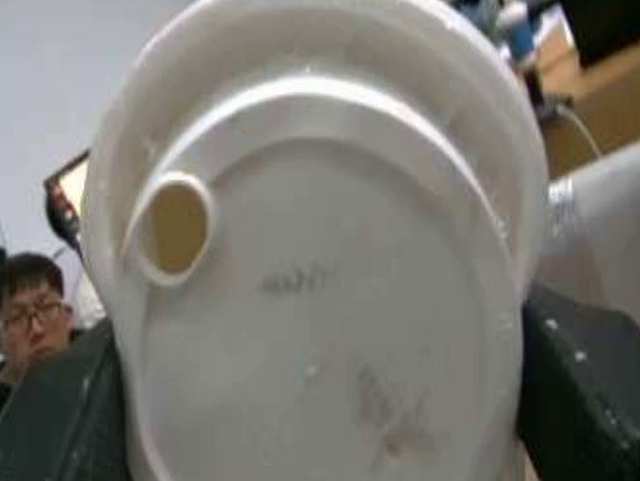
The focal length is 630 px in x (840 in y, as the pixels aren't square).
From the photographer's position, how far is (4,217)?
2780mm

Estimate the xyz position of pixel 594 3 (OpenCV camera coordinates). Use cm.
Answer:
(64.8, -42.2, 158.3)

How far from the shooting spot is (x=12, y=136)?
2934mm

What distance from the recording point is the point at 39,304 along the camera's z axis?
1547mm

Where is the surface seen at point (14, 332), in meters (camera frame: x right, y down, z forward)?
(-0.752, 0.170, 1.483)

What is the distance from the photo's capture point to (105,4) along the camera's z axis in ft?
12.356

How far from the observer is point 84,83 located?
3441 mm

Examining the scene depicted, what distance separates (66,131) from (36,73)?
265mm

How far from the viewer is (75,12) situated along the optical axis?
352.4 centimetres

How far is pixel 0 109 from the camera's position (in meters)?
2.923

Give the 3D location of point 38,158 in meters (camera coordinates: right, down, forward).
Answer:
(-1.399, -0.304, 3.023)

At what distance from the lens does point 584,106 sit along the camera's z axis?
1524mm

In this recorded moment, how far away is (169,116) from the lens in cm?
11.6
